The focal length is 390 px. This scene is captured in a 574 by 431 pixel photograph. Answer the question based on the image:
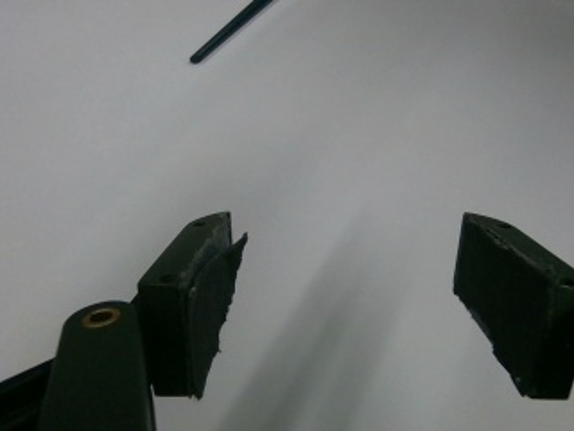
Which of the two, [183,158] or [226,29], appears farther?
[226,29]

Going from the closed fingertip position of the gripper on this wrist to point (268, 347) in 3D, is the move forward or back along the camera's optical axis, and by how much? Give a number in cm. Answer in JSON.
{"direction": "forward", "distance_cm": 5.2}

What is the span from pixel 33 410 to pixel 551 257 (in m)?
0.10

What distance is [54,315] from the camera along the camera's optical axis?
17.0cm

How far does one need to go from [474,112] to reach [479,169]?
0.04m

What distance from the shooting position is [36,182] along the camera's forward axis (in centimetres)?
20.2

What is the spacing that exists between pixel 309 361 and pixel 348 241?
6.0 cm

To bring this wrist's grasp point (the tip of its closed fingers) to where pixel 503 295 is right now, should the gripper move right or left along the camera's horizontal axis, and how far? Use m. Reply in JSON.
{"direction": "right", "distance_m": 0.030}

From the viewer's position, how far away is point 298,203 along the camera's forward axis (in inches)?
7.88

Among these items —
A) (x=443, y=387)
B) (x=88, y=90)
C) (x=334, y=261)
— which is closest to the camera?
(x=443, y=387)

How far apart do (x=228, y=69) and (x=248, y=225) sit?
112 millimetres

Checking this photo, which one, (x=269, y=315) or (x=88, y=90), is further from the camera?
(x=88, y=90)

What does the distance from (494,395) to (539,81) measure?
0.21m

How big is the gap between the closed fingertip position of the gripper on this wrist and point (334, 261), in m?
0.07

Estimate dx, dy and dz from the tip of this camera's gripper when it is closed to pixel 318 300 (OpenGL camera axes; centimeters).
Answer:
(-0.3, -3.1, -6.3)

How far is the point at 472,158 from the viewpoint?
21.9 centimetres

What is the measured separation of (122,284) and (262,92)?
135mm

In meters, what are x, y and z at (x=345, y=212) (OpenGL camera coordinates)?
(0.030, 0.001, -0.199)

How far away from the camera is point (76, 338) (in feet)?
0.21

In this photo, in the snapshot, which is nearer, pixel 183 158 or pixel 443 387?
pixel 443 387

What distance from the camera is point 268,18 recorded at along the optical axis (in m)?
0.27

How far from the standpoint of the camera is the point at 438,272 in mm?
184

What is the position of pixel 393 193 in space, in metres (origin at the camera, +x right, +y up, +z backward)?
(0.057, 0.012, -0.205)

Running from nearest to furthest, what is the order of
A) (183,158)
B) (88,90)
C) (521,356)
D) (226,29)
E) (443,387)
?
(521,356) < (443,387) < (183,158) < (88,90) < (226,29)

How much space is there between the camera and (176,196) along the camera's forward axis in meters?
0.20

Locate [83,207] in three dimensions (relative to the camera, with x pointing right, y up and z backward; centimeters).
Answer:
(-9.9, 0.4, -19.6)

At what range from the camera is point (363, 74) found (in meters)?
0.25
